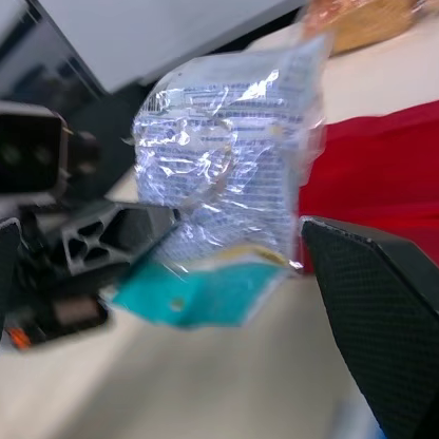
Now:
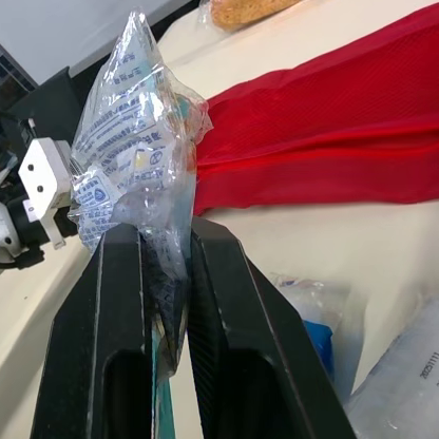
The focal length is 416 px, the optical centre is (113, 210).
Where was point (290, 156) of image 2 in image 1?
[392, 208]
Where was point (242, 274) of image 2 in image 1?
on the gripper
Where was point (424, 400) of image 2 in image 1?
out of view
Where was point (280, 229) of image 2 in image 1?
hidden
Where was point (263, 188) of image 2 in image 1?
hidden
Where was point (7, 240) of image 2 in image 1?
moved
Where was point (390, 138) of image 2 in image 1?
out of view
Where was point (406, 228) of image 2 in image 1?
out of view
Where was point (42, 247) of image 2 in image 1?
hidden
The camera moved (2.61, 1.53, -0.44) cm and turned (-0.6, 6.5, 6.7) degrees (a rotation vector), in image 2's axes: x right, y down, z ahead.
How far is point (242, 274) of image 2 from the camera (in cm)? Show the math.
Same point in image 1: it moves with the camera, so can't triangulate
Depth by eye ≈ 6.9 cm
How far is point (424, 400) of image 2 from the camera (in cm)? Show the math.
Same point in image 1: out of view, so can't triangulate
Depth by eye ≈ 15.6 cm
